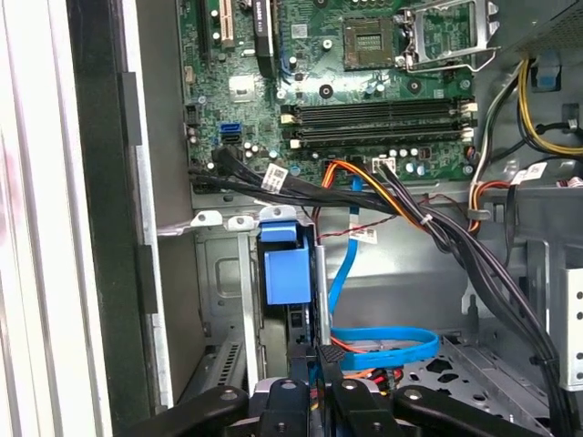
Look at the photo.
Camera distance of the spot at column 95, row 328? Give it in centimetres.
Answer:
Approximately 16.1 centimetres.
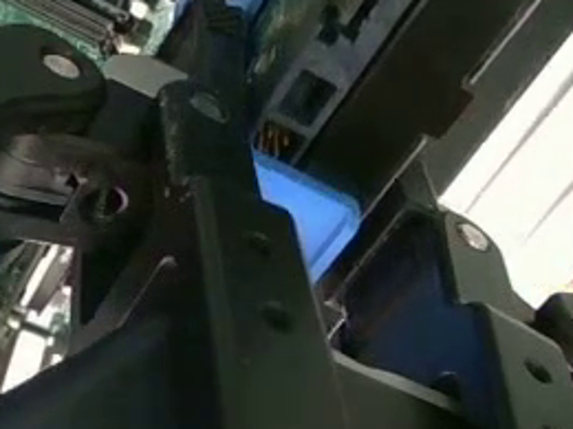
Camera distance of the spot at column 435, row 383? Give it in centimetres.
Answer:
Approximately 10.5 centimetres.
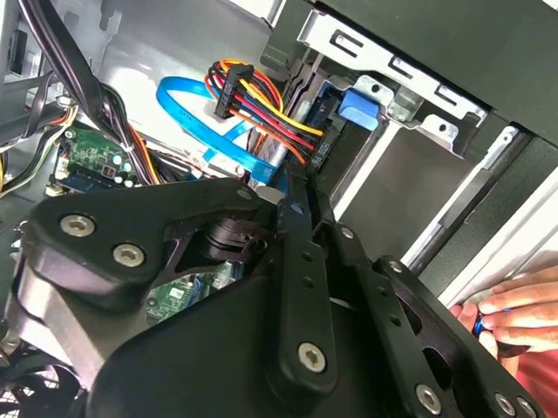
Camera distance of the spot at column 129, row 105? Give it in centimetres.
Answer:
Approximately 29.8 centimetres.
